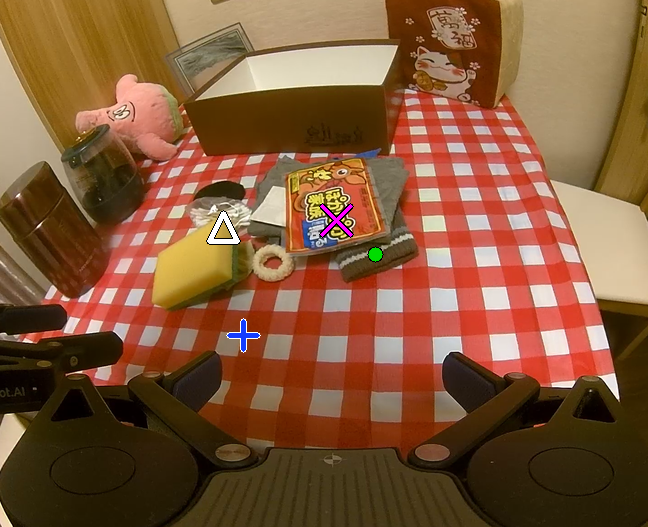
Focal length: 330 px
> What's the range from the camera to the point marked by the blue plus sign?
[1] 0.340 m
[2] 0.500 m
[1] 0.340 m
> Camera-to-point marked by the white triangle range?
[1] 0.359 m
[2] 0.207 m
[1] 0.359 m
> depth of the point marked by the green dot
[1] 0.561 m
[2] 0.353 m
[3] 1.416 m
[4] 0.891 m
[2] 0.353 m
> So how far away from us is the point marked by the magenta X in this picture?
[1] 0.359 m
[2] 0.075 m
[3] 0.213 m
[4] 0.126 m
[1] 0.359 m
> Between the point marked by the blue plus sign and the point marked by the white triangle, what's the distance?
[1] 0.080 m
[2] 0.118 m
[2] 0.118 m
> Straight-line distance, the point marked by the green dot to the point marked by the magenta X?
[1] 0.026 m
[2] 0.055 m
[2] 0.055 m
